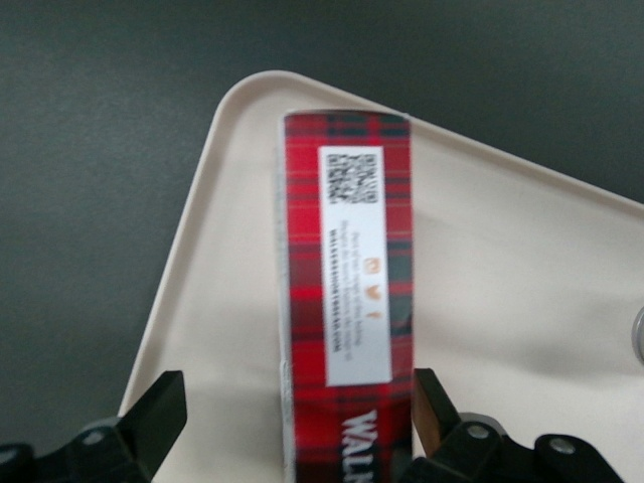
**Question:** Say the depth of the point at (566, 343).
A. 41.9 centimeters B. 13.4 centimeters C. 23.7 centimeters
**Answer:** C

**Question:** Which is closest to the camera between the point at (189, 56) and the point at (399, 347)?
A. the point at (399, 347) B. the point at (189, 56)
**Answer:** A

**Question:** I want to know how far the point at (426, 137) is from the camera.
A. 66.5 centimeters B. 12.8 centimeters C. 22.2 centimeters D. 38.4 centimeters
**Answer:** C

